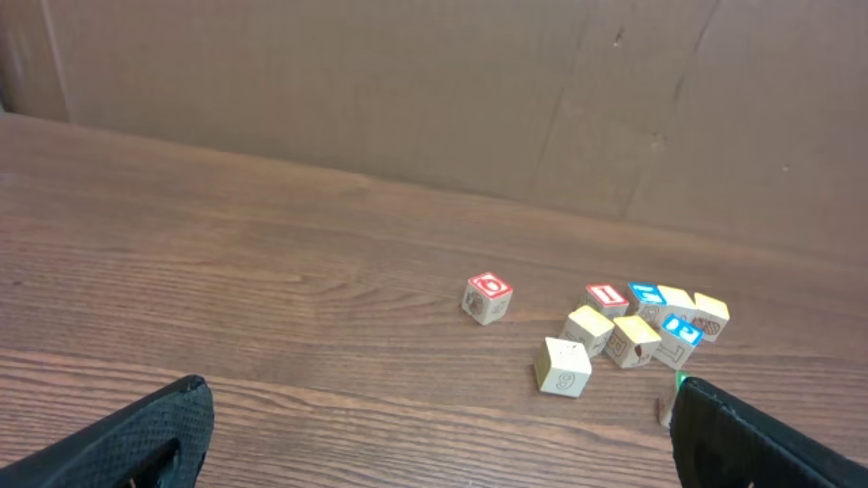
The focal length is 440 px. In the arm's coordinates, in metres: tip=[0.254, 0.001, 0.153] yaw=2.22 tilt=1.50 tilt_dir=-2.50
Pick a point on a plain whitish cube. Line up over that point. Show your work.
Plain whitish cube: pixel (634, 340)
Spot straight below the gripper: below the picture
Offset right in the picture ≈ 0.191 m
Offset up in the picture ≈ 0.203 m
Picture right, in the arm's axes = (cos(yaw), sin(yaw)) = (cos(2.22), sin(2.22)) = (-0.605, 0.797)
Picture up, in the arm's axes = (-sin(yaw), cos(yaw)) = (-0.797, -0.605)
Move = offset right × picture right + offset up × picture up = 0.191 × (-0.605, 0.797) + 0.203 × (-0.797, -0.605) = (-0.277, 0.029) m
Target = tip + move = (0.254, 0.001) + (-0.277, 0.029) = (-0.023, 0.030) m
Distance to move = √((-0.277)² + 0.029²) = 0.279 m
Already lined up (within 0.02 m)? 0.279 ≥ 0.02, so no
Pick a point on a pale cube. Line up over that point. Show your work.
Pale cube: pixel (680, 334)
Spot straight below the gripper: below the picture
Offset right in the picture ≈ 0.239 m
Offset up in the picture ≈ 0.221 m
Picture right, in the arm's axes = (cos(yaw), sin(yaw)) = (cos(2.22), sin(2.22)) = (-0.605, 0.797)
Picture up, in the arm's axes = (-sin(yaw), cos(yaw)) = (-0.797, -0.605)
Move = offset right × picture right + offset up × picture up = 0.239 × (-0.605, 0.797) + 0.221 × (-0.797, -0.605) = (-0.321, 0.057) m
Target = tip + move = (0.254, 0.001) + (-0.321, 0.057) = (-0.067, 0.058) m
Distance to move = √((-0.321)² + 0.057²) = 0.326 m
Already lined up (within 0.02 m)? 0.326 ≥ 0.02, so no
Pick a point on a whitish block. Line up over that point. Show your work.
Whitish block: pixel (562, 365)
Spot straight below the gripper: below the picture
Offset right in the picture ≈ 0.120 m
Offset up in the picture ≈ 0.164 m
Picture right, in the arm's axes = (cos(yaw), sin(yaw)) = (cos(2.22), sin(2.22)) = (-0.605, 0.797)
Picture up, in the arm's axes = (-sin(yaw), cos(yaw)) = (-0.797, -0.605)
Move = offset right × picture right + offset up × picture up = 0.120 × (-0.605, 0.797) + 0.164 × (-0.797, -0.605) = (-0.203, -0.004) m
Target = tip + move = (0.254, 0.001) + (-0.203, -0.004) = (0.051, -0.003) m
Distance to move = √((-0.203)² + (-0.004)²) = 0.203 m
Already lined up (within 0.02 m)? 0.203 ≥ 0.02, so no
